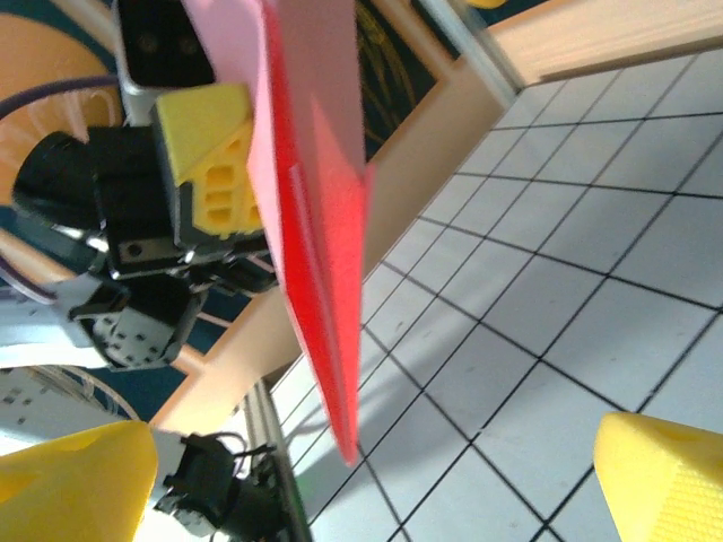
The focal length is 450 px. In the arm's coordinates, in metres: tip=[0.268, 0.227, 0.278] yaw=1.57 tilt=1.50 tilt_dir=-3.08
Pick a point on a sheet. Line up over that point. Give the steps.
Sheet: pixel (316, 203)
Spot straight below the gripper: below the picture
Error right in the picture ≈ 0.006 m
Error up in the picture ≈ 0.064 m
Picture right, in the arm's axes = (cos(yaw), sin(yaw)) = (cos(1.57), sin(1.57)) = (0.001, 1.000)
Picture up, in the arm's axes = (-sin(yaw), cos(yaw)) = (-1.000, 0.001)
Move = error right × picture right + error up × picture up = 0.006 × (0.001, 1.000) + 0.064 × (-1.000, 0.001) = (-0.064, 0.006) m
New position = tip + move = (0.268, 0.227) + (-0.064, 0.006) = (0.204, 0.233) m
Length of the move = √((-0.064)² + 0.006²) = 0.064 m
Lined up to begin with (within 0.02 m)? 0.064 ≥ 0.02, so no
